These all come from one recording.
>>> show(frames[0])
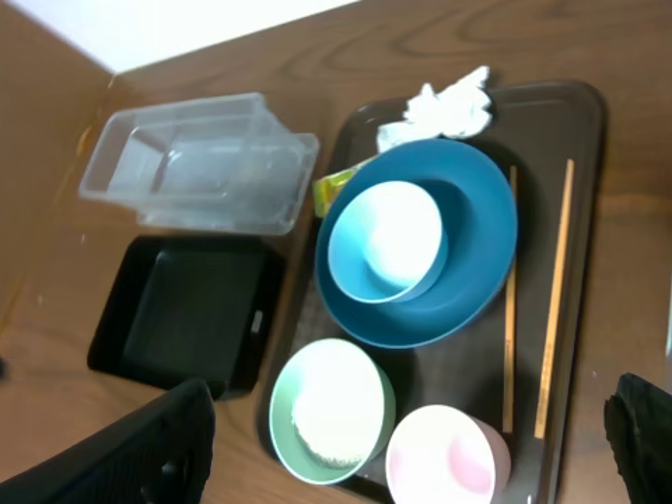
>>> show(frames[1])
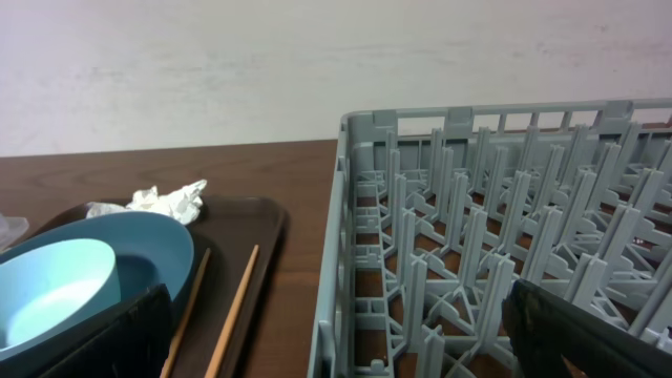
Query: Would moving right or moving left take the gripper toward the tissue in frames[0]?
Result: right
